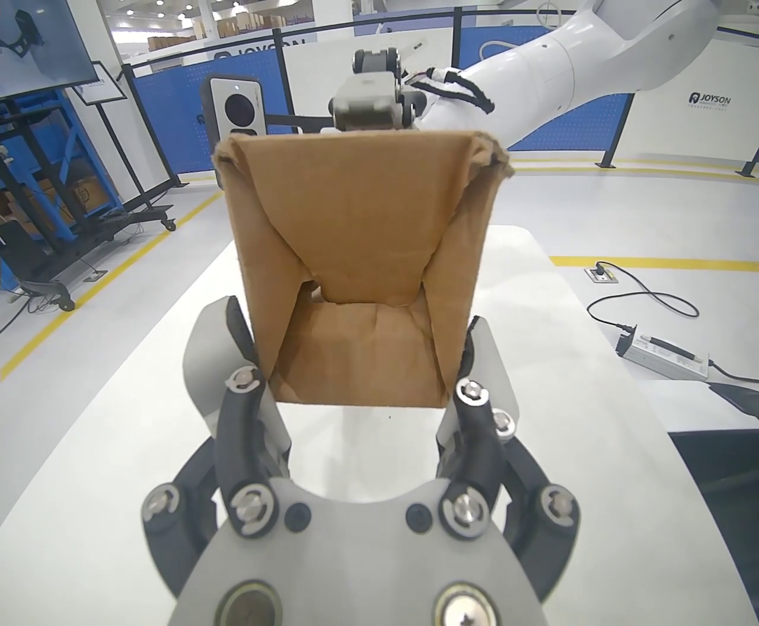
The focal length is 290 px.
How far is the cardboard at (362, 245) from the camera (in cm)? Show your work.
Actual size ≈ 8.9 cm
Endpoints: (361, 404), (364, 131)
Size in the image = √((364 - 361)² + (404 - 131)²) = 273 px
Depth = focal length · actual size / size in the image = 290 · 8.9 / 273 = 9.5 cm
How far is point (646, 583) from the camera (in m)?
0.165
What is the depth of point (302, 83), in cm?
233.0
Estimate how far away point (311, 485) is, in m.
0.231
